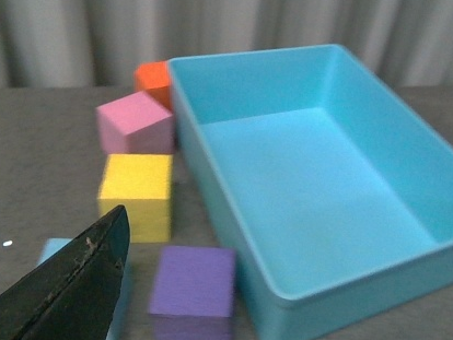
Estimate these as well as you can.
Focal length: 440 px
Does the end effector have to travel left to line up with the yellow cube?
Yes.
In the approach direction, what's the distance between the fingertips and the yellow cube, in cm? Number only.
23.8
